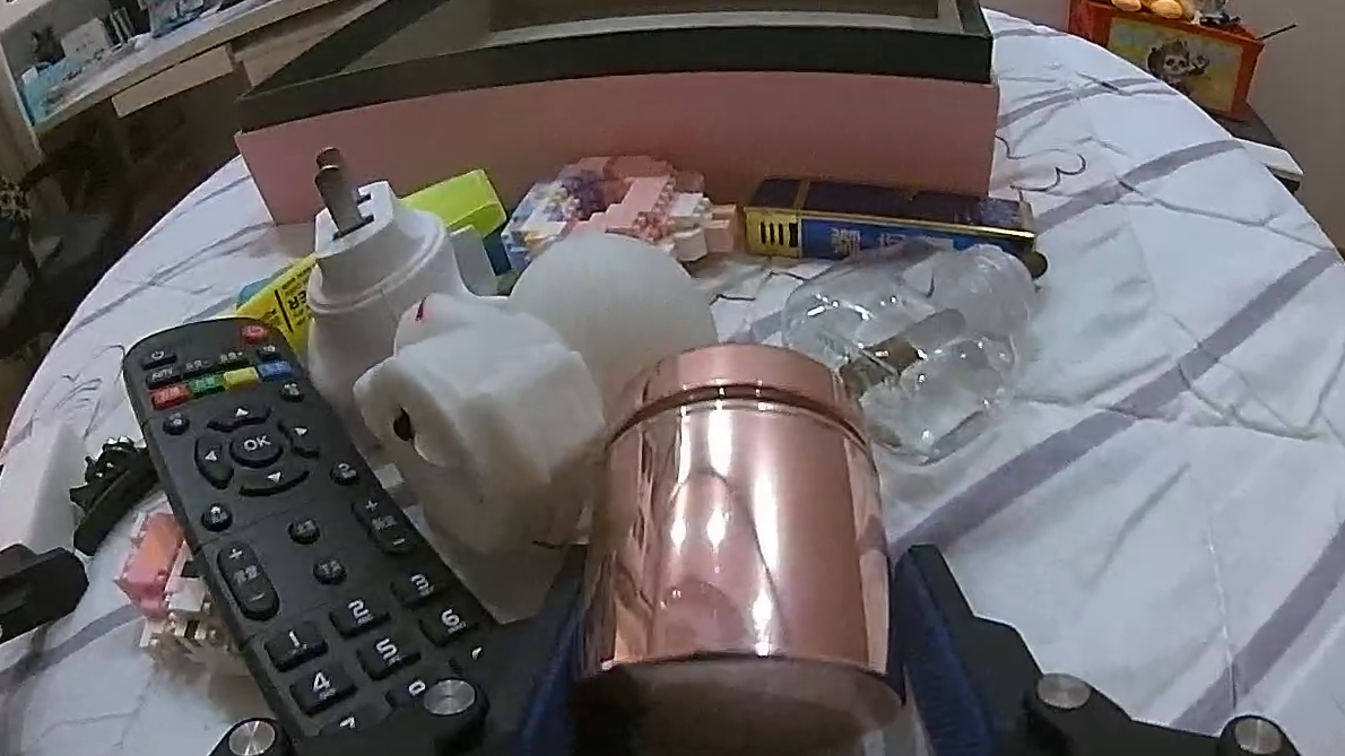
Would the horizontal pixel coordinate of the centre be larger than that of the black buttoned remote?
Yes.
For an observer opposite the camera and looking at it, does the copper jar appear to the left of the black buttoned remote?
Yes.
